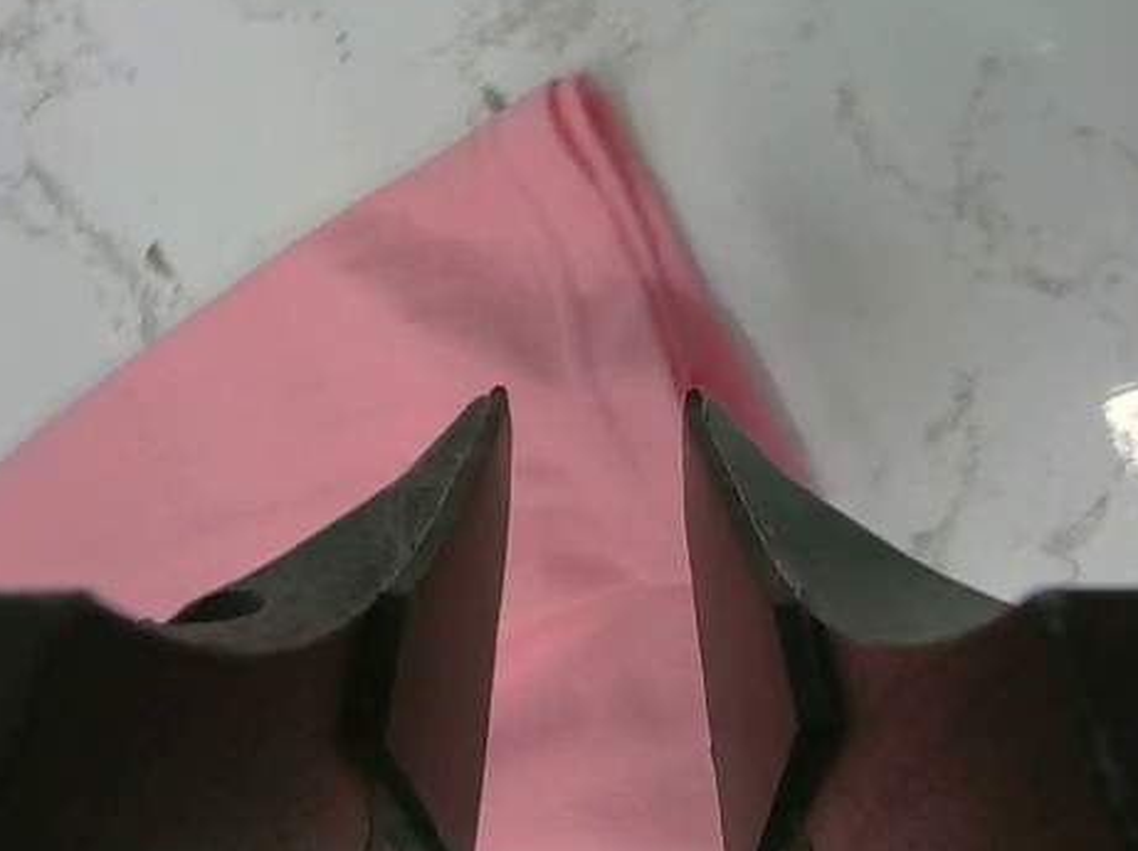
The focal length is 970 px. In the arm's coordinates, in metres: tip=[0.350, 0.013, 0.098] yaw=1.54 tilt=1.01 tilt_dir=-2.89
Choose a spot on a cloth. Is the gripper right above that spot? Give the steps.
Cloth: at (522, 265)
Where the gripper would land: (746, 402)
Gap right in the image ≈ -0.059 m
Gap up in the image ≈ 0.034 m
Image right, in the arm's axes = (cos(yaw), sin(yaw)) = (cos(1.54), sin(1.54)) = (0.031, 1.000)
Image up, in the arm's axes = (-sin(yaw), cos(yaw)) = (-1.000, 0.031)
Move = gap right · image right + gap up · image up = -0.059 · (0.031, 1.000) + 0.034 · (-1.000, 0.031) = (-0.036, -0.058) m
New position = tip + move = (0.350, 0.013) + (-0.036, -0.058) = (0.314, -0.045) m
Distance to move = √((-0.036)² + (-0.058)²) = 0.068 m
Lined up (within 0.02 m)? 0.068 ≥ 0.02, so no
